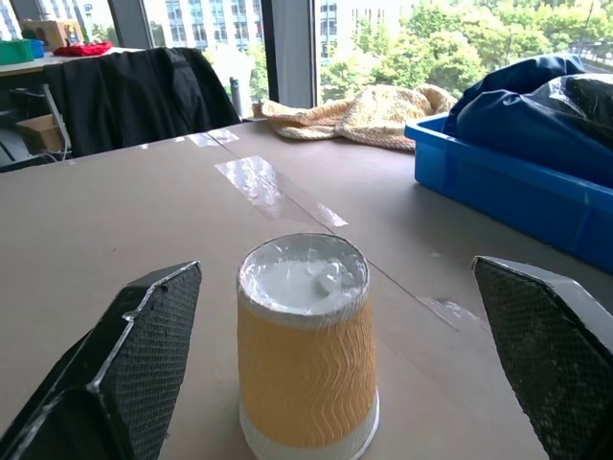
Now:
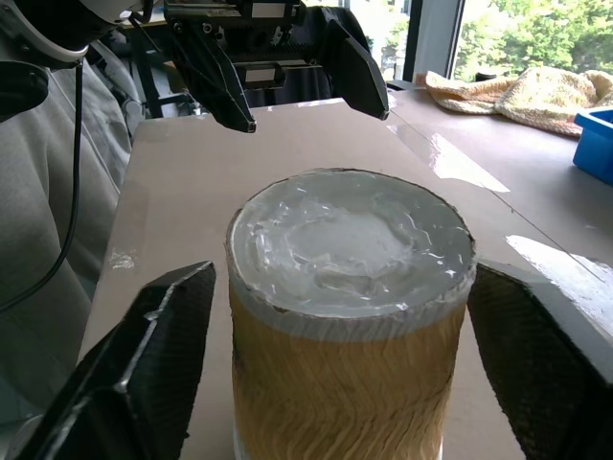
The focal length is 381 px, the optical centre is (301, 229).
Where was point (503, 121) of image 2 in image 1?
[345, 143]
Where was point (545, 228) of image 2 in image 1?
[386, 265]
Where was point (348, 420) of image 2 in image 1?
moved
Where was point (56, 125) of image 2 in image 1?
out of view
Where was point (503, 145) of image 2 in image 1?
[344, 169]
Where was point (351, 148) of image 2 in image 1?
[165, 197]
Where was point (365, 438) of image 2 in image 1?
moved
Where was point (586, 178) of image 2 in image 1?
[429, 195]
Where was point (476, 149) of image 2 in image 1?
[314, 179]
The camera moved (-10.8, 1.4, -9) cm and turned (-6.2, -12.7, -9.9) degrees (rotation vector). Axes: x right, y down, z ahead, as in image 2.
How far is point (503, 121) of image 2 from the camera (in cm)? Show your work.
Same point in image 1: (345, 143)
Lens distortion: small
Without the rotation = (345, 143) rotated by (6.2, 12.7, 9.9) degrees = (456, 110)
Parallax in x = 456 - 503 = -47 px
Pixels from centre = 456 - 301 = 155 px
Depth = (focal length * move right - pixels from centre * move ahead) / parallax = (381 * (-10.8) - 155 * (-9)) / (-47) = (-4114.8 - (-1395)) / (-47) = -2719.8 / (-47) = 57.9 cm
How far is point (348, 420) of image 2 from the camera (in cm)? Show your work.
Same point in image 1: it moved, so can't triangulate
Depth: about 7.8 cm
